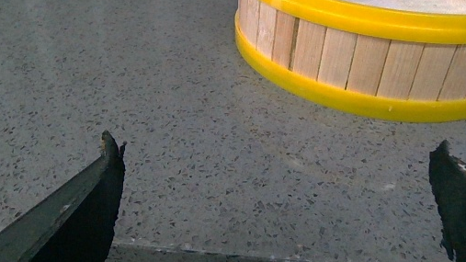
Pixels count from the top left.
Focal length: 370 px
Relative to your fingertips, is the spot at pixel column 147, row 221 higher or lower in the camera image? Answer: lower
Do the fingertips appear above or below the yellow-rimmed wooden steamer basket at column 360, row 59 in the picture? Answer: below
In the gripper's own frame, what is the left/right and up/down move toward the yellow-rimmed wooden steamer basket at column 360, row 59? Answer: 5.9 cm to the right, 2.1 cm down
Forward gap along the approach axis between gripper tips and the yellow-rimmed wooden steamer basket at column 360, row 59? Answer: 10.8 cm
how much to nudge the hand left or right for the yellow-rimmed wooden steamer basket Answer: 5.9 cm to the right
